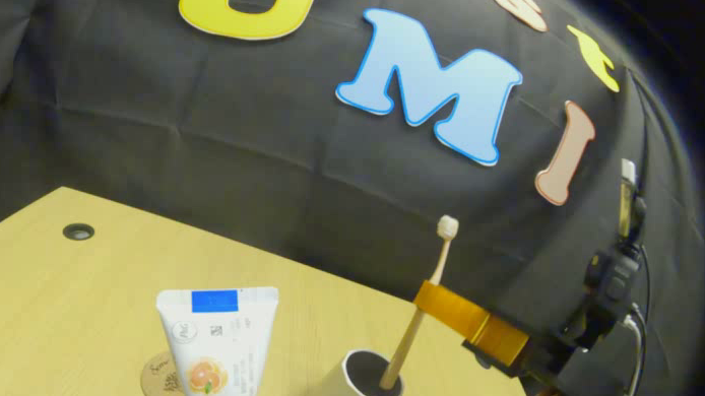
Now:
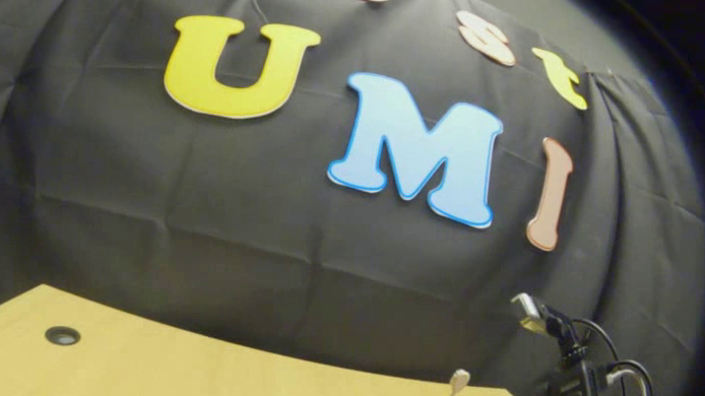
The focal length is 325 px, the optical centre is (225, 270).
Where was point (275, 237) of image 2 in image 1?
[281, 148]
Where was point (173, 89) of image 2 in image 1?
[187, 14]
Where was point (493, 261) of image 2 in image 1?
[496, 198]
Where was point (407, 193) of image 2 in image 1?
[414, 120]
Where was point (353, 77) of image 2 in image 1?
[368, 11]
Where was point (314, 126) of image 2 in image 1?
[326, 51]
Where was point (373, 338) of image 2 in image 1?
[368, 253]
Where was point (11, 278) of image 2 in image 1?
[34, 182]
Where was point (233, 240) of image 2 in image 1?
[241, 148]
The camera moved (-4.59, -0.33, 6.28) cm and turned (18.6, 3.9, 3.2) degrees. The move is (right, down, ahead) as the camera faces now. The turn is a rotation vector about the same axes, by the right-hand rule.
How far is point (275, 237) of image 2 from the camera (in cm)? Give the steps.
Same point in image 1: (281, 148)
Lens distortion: too large to triangulate
Depth ~ 74.6 cm
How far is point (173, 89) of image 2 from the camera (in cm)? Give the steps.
Same point in image 1: (187, 14)
Lens distortion: too large to triangulate
Depth ~ 71.0 cm
